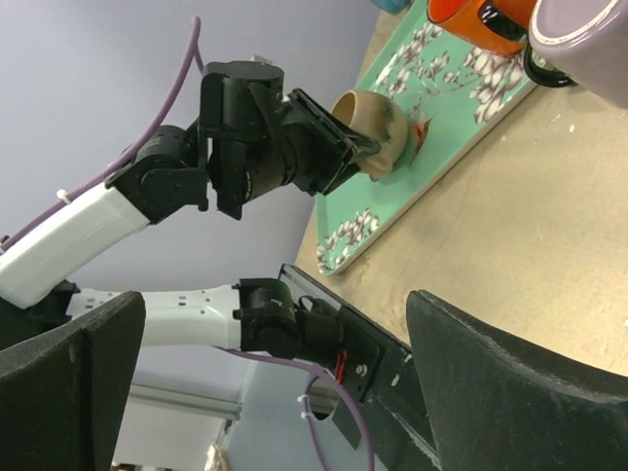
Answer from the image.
Going sideways from the left border of the picture to the handle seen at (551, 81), would the path cross the beige mug's horizontal position?
=> Yes.
If the handle is tapped gently on its right side as the camera sees it, so it shifts a bit, are the beige mug and the handle further apart or closer together afterwards?
=> Closer together.
With +z pointing forward from the camera, does the handle have the lesser z coordinate compared with the beige mug?
=> Yes.
Is the claim 'the handle is nearer the camera than the beige mug' true?
=> Yes.
